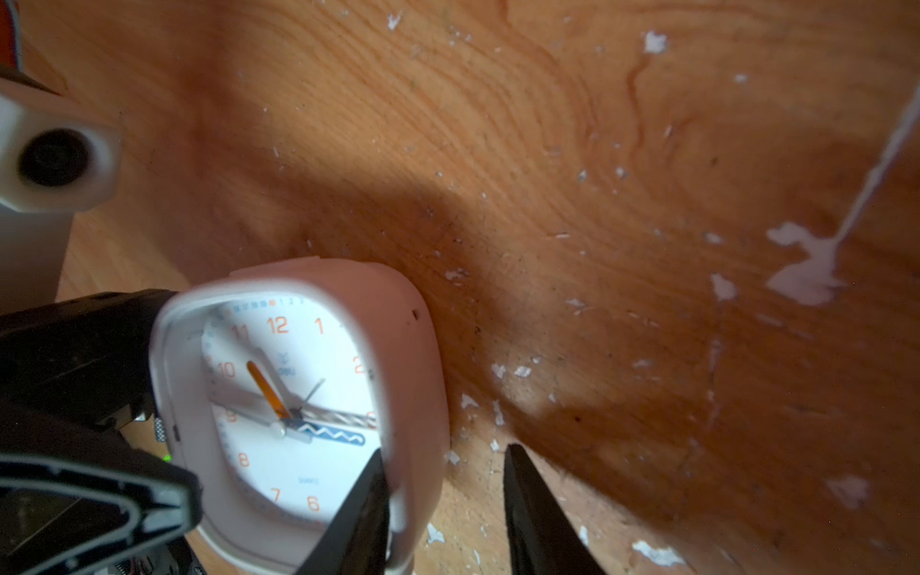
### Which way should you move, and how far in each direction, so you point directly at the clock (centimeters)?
Left by 5.5 centimetres and up by 1.4 centimetres

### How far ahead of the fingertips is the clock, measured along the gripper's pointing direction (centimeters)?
2.6 centimetres

